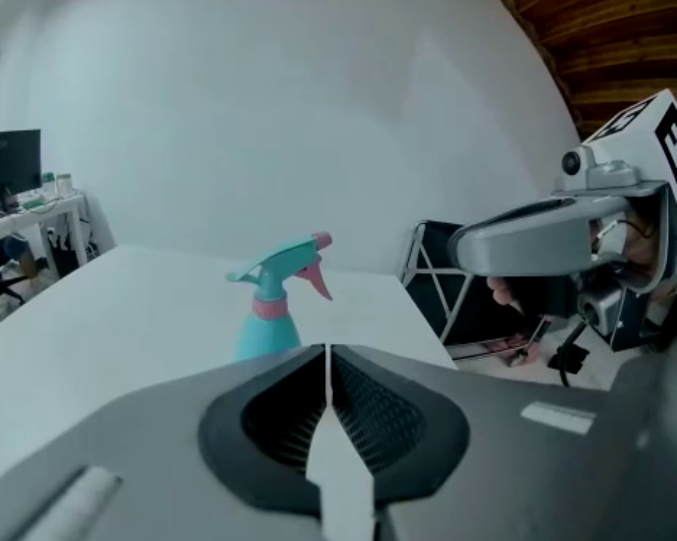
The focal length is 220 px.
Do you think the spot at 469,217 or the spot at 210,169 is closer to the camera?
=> the spot at 210,169
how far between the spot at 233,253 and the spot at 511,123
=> about 78 in
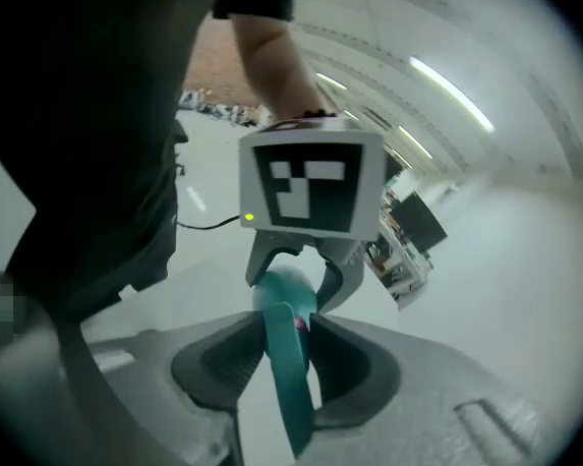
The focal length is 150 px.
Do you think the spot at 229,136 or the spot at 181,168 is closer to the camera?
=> the spot at 181,168
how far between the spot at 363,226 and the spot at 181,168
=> about 79 in
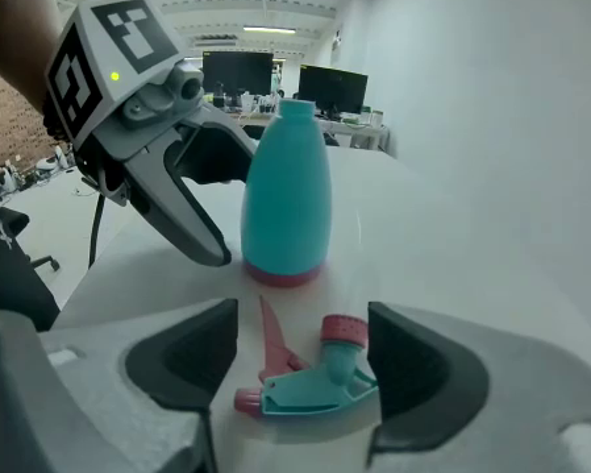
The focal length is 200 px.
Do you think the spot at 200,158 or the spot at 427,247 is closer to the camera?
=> the spot at 200,158
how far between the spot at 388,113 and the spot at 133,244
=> about 81 in
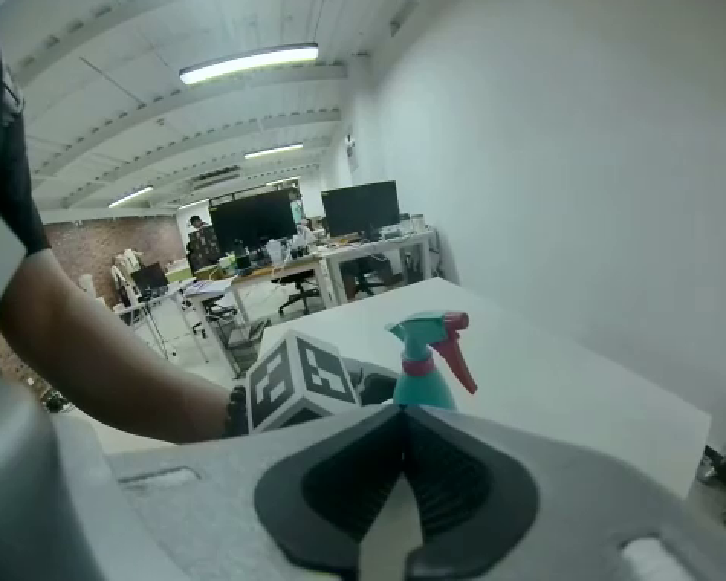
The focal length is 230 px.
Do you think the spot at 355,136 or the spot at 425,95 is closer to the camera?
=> the spot at 425,95
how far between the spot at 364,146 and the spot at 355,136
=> about 12 in
